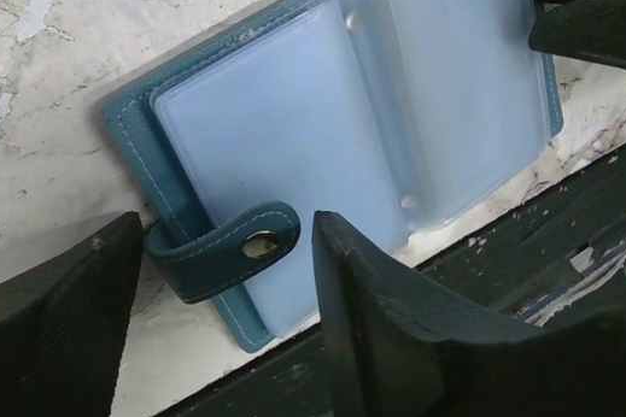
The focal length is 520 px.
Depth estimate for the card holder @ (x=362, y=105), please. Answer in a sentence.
I'd estimate 16.4 cm.

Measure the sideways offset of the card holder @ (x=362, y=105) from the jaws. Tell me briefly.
4.2 cm to the right, roughly.

